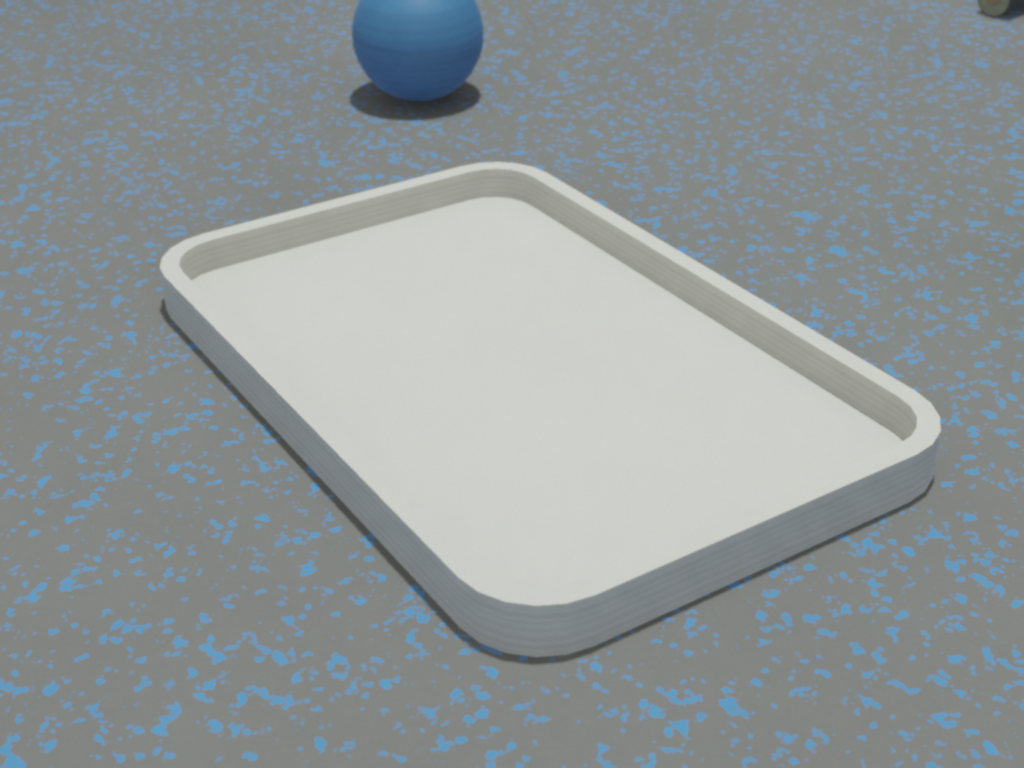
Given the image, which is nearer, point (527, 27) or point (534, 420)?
point (534, 420)

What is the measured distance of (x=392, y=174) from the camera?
1.430ft

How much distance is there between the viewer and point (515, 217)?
15.83 inches

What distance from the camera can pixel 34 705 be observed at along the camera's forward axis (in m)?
0.247

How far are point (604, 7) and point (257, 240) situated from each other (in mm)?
242

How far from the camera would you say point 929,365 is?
339mm

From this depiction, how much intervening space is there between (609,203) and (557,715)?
8.01 inches

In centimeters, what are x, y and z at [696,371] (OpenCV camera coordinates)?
(4.1, -0.3, 33.2)

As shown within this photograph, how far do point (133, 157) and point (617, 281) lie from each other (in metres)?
0.168

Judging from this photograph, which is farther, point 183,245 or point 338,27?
point 338,27

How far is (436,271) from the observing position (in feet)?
1.231

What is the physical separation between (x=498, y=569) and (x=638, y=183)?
186 millimetres

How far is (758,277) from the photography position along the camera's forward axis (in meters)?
0.377

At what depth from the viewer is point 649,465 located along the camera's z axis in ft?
0.985

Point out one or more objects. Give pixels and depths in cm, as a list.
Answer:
- tray (545,399): 32.2 cm

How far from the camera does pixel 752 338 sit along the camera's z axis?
1.122 ft

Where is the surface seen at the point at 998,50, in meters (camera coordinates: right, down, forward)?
(0.173, -0.118, 0.523)

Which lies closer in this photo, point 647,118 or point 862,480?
point 862,480
